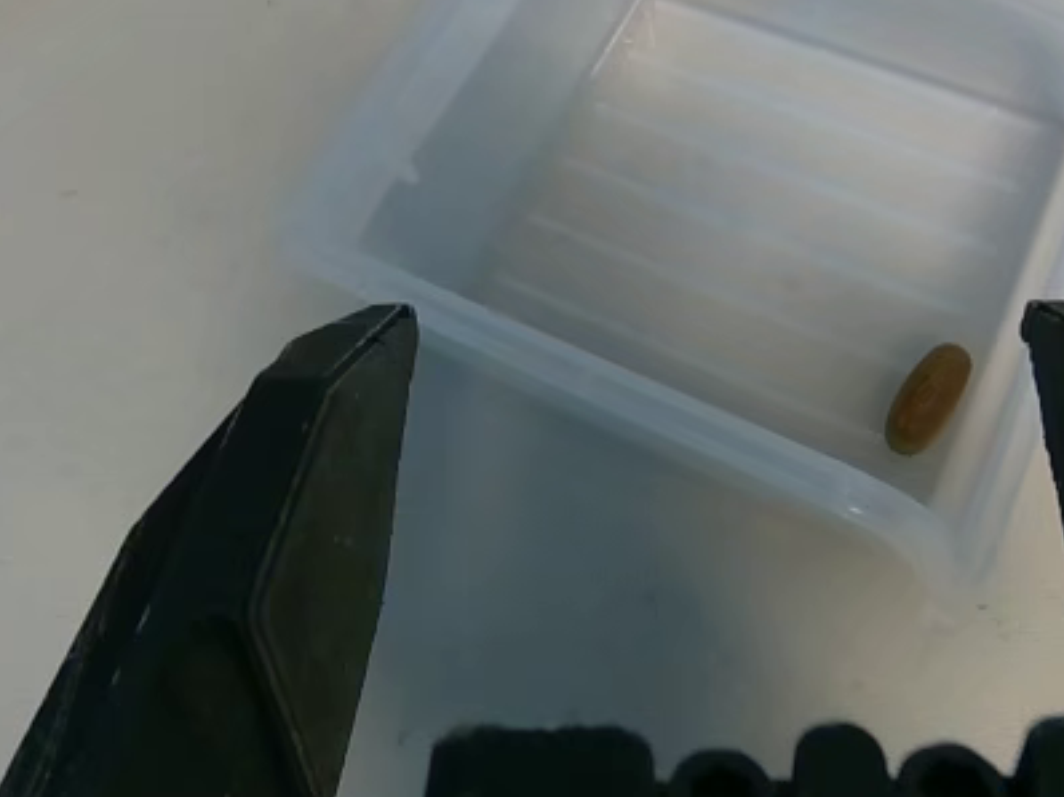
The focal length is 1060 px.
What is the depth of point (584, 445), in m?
0.15
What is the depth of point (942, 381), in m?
0.14
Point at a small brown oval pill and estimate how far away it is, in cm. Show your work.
Location: (931, 391)
Opposite edges: (900, 453), (953, 345)
Size in the image = sqrt((953 - 900)^2 + (453 - 345)^2) = 120 px
Actual size ≈ 1.6 cm
Distance from the camera = focal length * actual size / size in the image = 1060 * 1.6 / 120 = 14.1 cm
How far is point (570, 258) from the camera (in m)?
0.16
